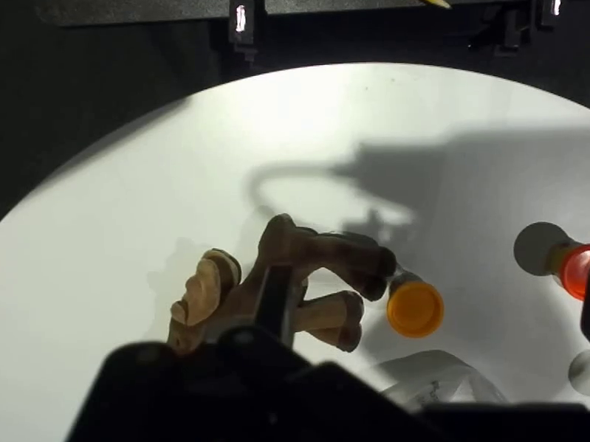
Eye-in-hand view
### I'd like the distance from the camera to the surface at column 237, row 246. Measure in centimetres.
Approximately 53.2 cm

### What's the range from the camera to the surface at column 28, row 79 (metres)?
Approximately 1.301 m

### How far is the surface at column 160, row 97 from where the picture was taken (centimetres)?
Approximately 127.6 cm

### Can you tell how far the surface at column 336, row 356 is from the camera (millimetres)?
Approximately 544 mm

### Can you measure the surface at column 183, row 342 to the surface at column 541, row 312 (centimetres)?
Approximately 34.0 cm

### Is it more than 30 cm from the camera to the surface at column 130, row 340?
Yes

